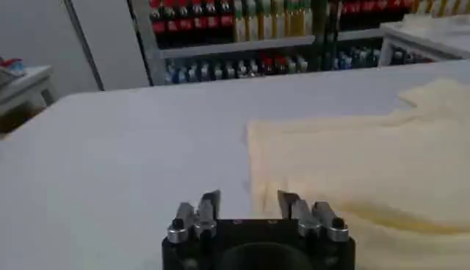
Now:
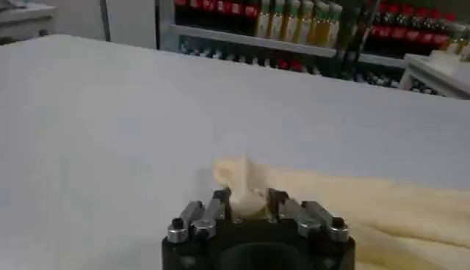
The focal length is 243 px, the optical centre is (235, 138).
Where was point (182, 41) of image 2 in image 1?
[168, 63]
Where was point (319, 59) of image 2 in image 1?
[300, 48]
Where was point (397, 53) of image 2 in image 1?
[372, 24]
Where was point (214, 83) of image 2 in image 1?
[218, 106]
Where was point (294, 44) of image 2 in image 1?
[274, 40]
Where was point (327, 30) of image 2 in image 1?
[301, 19]
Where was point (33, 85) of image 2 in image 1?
[72, 151]
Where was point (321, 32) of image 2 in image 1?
[296, 22]
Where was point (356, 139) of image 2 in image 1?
[352, 127]
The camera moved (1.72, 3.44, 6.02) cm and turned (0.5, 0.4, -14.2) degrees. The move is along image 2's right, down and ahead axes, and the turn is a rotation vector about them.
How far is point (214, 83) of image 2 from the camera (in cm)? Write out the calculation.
In image 1: (218, 106)
Lens distortion: small
Without the rotation = (218, 106) rotated by (-0.5, -0.4, 14.2) degrees = (224, 105)
Disparity in y = 105 - 83 = 22 px
Pixels from centre = 105 - 138 = -33 px
Depth = (focal length × move down - pixels from centre × move ahead) / disparity = (243 × 3.44 - (-33) × 6.02) / 22 = (835.92 - (-198.66)) / 22 = 1034.58 / 22 = 47.0 cm
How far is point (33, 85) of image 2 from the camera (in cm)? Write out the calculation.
In image 1: (72, 151)
Lens distortion: small
Without the rotation = (72, 151) rotated by (-0.5, -0.4, 14.2) degrees = (71, 112)
Disparity in x = 71 - 33 = 38 px
Pixels from centre = 71 - 235 = -164 px
Depth = (focal length × move right - pixels from centre × move ahead) / disparity = (243 × 1.72 - (-164) × 6.02) / 38 = (417.96 - (-987.28)) / 38 = 1405.24 / 38 = 37.0 cm
